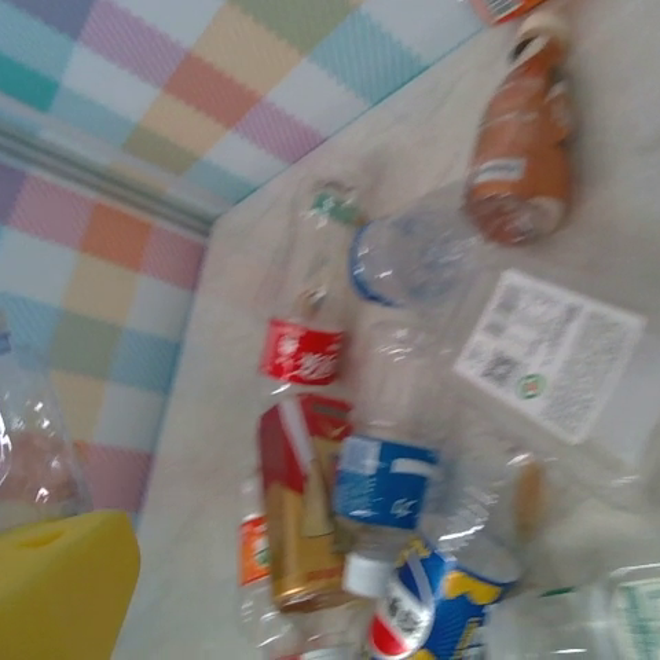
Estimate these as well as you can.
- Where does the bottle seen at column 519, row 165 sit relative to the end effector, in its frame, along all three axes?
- Right: 6.6 centimetres, up: 2.3 centimetres and forward: 24.0 centimetres
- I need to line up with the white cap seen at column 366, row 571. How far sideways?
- Left: 1.9 centimetres
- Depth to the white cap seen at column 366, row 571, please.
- 30.7 centimetres
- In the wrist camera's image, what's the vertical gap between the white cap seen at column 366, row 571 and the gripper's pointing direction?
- Down: 18.6 centimetres
